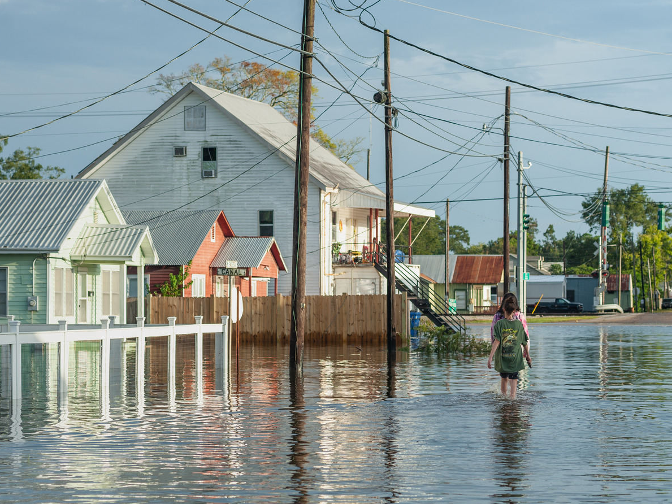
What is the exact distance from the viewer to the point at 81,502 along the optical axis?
793 centimetres

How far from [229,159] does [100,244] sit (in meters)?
13.4

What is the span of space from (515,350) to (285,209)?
2922 centimetres

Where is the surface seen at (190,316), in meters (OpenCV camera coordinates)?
(-5.19, 2.29, 34.97)

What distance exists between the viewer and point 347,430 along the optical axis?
12228 millimetres

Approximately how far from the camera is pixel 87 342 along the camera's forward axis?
103ft

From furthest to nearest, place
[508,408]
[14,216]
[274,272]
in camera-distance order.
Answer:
[274,272], [14,216], [508,408]

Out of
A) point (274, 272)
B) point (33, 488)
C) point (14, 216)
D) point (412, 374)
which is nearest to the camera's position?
point (33, 488)

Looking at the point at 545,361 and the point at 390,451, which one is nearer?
the point at 390,451

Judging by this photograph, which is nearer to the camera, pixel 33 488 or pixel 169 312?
pixel 33 488

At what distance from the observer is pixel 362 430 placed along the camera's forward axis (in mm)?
12239

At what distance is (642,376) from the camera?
68.7 ft

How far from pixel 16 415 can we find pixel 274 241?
91.8 feet

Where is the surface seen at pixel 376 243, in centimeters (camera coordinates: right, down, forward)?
(193, -39, 4625)

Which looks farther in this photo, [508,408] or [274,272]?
[274,272]

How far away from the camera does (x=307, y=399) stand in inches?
632

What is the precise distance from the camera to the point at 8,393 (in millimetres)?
16507

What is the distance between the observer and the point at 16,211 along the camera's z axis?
3259 centimetres

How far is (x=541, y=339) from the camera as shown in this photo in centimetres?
3904

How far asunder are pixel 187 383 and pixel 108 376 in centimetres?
167

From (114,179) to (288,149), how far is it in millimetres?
8509

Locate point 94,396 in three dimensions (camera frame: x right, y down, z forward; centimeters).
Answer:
(-404, 241, 1638)

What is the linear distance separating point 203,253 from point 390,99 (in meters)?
12.8
